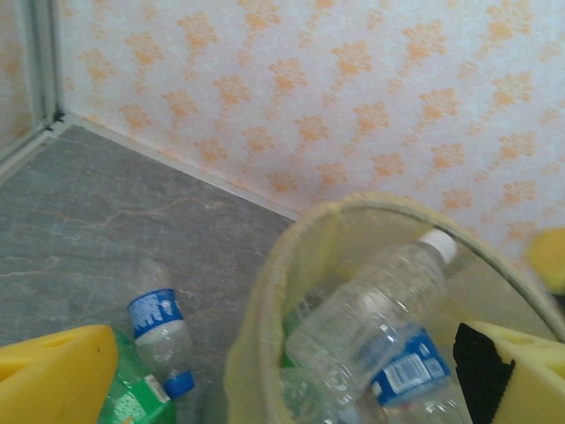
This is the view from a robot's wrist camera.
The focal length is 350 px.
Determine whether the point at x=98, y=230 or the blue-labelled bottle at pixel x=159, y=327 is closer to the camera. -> the blue-labelled bottle at pixel x=159, y=327
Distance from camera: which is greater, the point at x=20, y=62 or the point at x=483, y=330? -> the point at x=20, y=62
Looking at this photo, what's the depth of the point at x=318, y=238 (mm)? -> 257 millimeters
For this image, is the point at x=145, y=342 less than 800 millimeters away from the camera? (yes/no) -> yes
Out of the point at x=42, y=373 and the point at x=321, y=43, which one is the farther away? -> the point at x=321, y=43
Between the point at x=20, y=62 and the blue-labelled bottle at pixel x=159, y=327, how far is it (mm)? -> 459 millimeters
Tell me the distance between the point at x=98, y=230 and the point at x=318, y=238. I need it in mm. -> 364 millimeters
